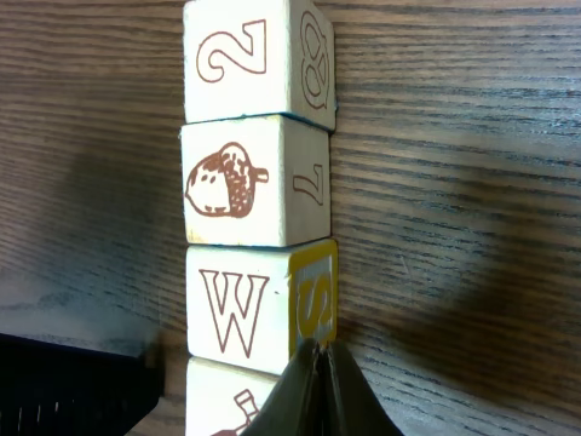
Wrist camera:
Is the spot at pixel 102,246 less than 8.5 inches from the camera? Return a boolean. true
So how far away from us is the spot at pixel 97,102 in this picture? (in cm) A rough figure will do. 16 centimetres or so.
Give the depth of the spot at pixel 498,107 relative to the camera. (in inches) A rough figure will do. About 4 inches.
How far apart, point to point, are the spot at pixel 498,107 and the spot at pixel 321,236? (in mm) They're about 55 millimetres apart.
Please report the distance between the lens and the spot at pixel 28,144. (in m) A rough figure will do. 0.18 metres or so.
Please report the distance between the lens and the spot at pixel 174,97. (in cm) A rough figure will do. Roughly 14 centimetres from the viewpoint.
